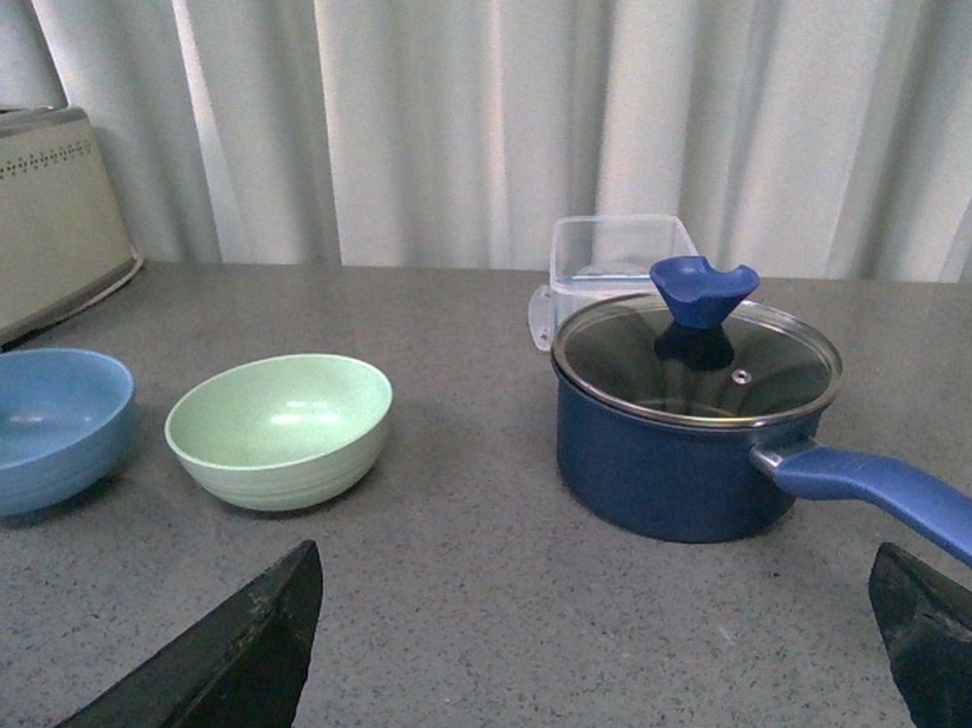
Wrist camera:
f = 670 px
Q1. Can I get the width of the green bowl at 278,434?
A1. Roughly 126 millimetres

